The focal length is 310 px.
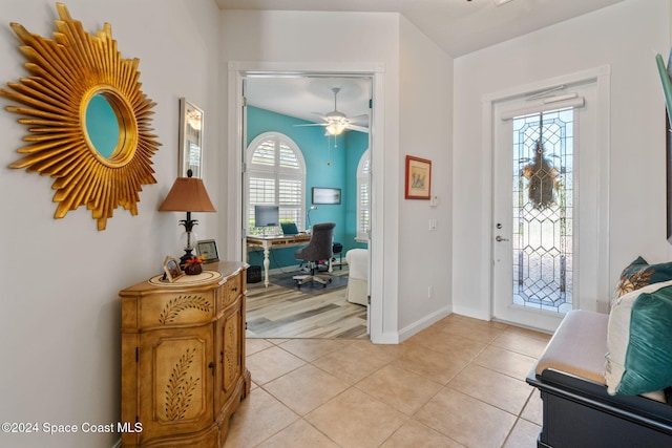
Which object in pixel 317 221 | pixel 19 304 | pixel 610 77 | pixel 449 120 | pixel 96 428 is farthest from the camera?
pixel 317 221

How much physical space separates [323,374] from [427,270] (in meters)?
1.60

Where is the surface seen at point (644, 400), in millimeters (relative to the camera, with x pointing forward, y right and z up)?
(1069, 1072, -614)

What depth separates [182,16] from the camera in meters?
2.12

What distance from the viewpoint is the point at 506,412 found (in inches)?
74.3

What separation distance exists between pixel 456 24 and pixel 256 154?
12.7ft

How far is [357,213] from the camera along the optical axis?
7.36 m

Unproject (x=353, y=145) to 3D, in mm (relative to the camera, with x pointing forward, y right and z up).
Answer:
(7359, 415, 1886)

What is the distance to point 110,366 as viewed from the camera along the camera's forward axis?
1.50m

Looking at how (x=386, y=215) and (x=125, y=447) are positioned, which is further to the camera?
(x=386, y=215)

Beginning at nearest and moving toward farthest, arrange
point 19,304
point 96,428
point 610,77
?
point 19,304, point 96,428, point 610,77

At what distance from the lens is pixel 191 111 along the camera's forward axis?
2.22 meters

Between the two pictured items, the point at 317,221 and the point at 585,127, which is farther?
the point at 317,221

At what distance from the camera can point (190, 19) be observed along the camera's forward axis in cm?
222

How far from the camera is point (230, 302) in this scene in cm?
178

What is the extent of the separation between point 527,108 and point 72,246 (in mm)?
3837

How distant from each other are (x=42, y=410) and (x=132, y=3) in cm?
194

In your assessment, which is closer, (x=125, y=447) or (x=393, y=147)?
(x=125, y=447)

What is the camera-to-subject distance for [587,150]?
2.88 metres

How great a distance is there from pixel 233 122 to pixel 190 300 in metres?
1.79

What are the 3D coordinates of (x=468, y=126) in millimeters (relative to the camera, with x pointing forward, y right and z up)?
(3582, 1548, 1138)

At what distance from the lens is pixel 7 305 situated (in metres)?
1.04

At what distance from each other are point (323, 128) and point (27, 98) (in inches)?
244
